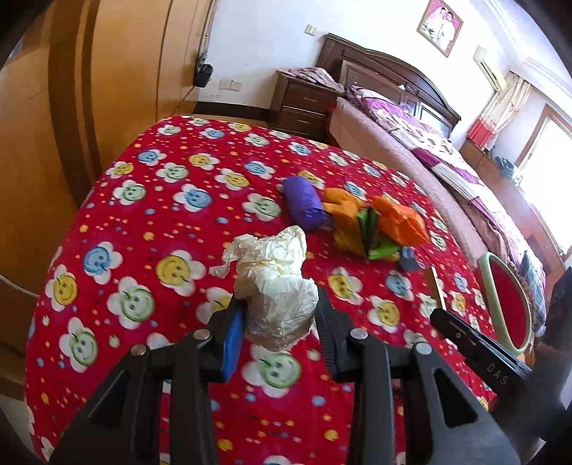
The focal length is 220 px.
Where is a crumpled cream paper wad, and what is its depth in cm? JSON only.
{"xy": [275, 279], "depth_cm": 9.1}
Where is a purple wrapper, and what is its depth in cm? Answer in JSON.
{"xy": [304, 204], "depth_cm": 21.6}
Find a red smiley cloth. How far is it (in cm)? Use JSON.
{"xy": [143, 250], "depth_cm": 15.7}
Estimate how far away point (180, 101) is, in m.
0.883
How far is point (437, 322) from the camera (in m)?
0.151
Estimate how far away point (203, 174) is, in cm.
24.0
